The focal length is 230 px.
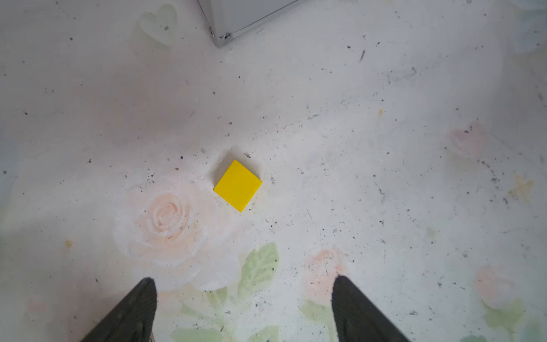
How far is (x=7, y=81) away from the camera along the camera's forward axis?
165 millimetres

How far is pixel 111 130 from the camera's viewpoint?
0.18 meters

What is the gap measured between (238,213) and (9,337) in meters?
0.22

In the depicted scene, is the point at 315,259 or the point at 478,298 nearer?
the point at 315,259

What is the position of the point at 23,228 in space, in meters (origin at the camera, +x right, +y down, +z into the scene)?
(-0.216, 0.047, 0.172)

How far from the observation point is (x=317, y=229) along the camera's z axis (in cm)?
21.5

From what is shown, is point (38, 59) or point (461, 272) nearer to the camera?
point (38, 59)

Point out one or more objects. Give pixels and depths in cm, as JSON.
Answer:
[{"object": "yellow cube", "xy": [238, 185], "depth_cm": 18.6}]

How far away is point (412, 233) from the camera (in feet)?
0.75

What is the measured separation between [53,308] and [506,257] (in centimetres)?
41.3

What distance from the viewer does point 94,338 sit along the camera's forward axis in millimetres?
60

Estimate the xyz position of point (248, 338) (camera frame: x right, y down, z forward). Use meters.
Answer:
(-0.024, 0.141, 0.209)

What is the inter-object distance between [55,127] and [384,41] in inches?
11.87

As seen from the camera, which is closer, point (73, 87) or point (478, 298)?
point (73, 87)

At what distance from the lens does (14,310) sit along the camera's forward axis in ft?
0.57

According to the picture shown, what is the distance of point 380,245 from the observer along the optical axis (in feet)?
0.74

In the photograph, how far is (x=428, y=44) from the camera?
0.735 ft

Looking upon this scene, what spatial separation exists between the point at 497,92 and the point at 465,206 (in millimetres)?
103
